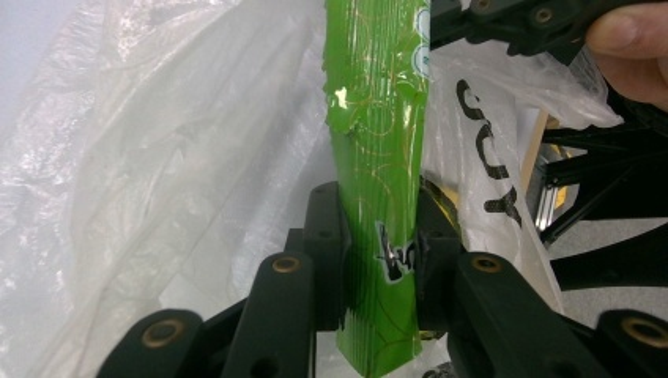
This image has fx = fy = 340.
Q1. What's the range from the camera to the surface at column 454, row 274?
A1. Approx. 7.6 cm.

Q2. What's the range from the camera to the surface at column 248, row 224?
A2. Approx. 17.2 cm.

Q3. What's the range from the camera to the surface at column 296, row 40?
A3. Approx. 19.7 cm.

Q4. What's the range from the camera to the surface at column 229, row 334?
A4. Approx. 6.6 cm.

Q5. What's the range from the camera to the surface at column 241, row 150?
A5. Approx. 17.6 cm.

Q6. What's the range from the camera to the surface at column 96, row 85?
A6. Approx. 15.3 cm.

